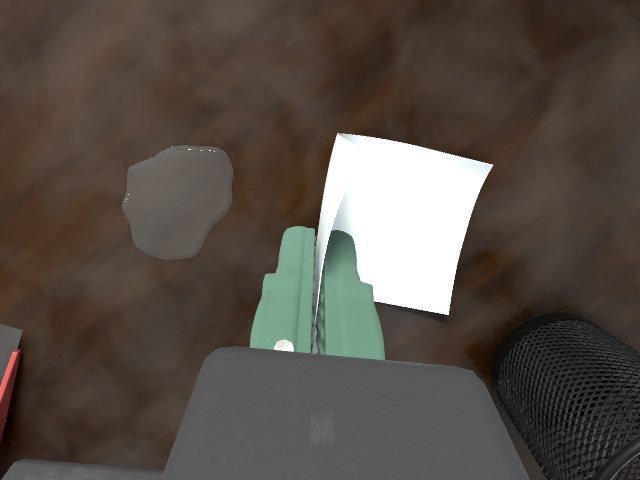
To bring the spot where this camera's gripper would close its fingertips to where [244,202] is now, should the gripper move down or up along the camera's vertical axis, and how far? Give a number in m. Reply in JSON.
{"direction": "up", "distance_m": 0.022}

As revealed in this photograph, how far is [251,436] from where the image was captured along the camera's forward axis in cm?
3.9

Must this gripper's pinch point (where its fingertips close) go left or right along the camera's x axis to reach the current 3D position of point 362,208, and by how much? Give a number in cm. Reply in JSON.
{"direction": "right", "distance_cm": 2.3}

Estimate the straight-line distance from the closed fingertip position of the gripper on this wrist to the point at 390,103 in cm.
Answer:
9.4

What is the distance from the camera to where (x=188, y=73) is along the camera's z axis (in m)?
0.211

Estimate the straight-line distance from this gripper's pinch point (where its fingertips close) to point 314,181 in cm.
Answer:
6.9

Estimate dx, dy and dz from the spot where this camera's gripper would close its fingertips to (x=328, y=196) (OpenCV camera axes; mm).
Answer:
(4, -18, -18)

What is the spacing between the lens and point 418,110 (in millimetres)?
222

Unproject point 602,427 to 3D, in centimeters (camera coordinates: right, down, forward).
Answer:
(11.3, 7.5, 18.0)

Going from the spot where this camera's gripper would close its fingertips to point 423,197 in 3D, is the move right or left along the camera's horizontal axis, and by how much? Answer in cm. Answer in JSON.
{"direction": "right", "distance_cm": 5.5}

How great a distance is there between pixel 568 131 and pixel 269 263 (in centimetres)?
16.8

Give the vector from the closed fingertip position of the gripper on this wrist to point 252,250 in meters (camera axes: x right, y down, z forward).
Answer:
(-0.034, 0.002, 0.069)

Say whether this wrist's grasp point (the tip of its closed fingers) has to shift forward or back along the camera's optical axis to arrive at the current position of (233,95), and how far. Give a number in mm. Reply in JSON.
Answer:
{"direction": "forward", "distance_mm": 46}

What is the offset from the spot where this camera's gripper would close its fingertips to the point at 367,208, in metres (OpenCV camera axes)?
(0.025, -0.019, 0.062)

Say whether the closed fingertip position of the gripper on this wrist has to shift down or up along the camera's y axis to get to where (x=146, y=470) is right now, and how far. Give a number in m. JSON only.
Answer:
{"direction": "down", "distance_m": 0.027}

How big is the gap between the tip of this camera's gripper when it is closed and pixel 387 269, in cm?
8.6

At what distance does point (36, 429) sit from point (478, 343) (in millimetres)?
261

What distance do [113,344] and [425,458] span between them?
24.6cm

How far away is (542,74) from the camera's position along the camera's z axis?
221 mm

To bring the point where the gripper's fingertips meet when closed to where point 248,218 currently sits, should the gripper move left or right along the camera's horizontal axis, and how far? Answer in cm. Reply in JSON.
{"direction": "left", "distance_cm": 3.6}
